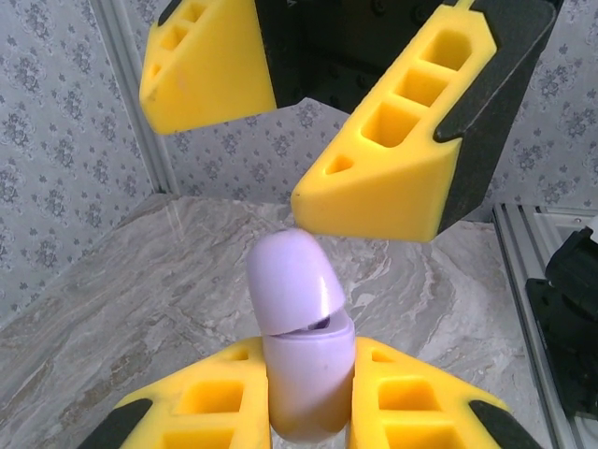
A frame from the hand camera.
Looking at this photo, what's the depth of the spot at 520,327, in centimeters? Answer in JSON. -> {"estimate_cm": 47.3}
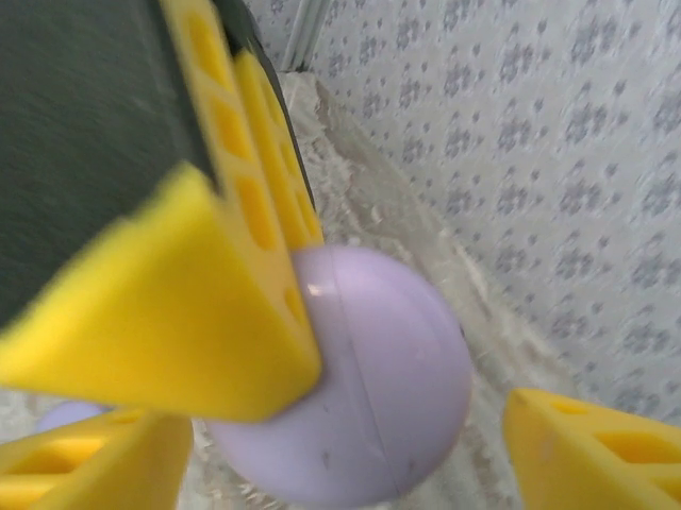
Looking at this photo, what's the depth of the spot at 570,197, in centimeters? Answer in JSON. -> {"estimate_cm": 51.1}
